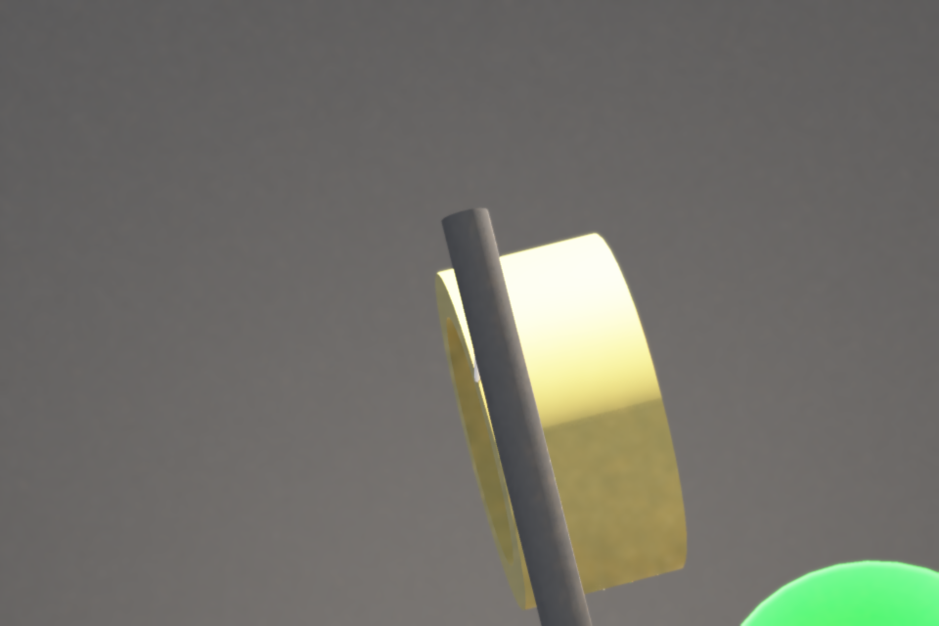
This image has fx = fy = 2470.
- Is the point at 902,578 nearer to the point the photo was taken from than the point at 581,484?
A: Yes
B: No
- B
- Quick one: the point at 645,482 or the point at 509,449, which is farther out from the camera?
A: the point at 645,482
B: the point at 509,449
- A
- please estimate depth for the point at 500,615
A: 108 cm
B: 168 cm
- B
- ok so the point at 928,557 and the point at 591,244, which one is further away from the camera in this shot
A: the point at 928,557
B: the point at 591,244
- A
